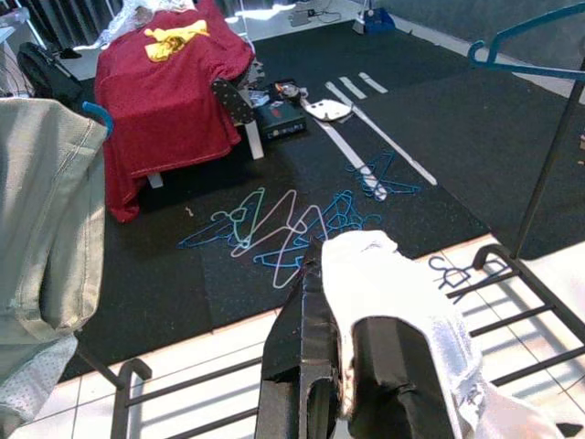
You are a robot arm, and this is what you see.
distance camera to point 130,61 (m): 1.2
point 334,144 distance from lens (m): 1.6
point 266,186 depth (from camera) (m): 1.4
point 404,192 vs point 18,161 closest: point 18,161
d(point 130,61, point 415,169) (m): 1.1
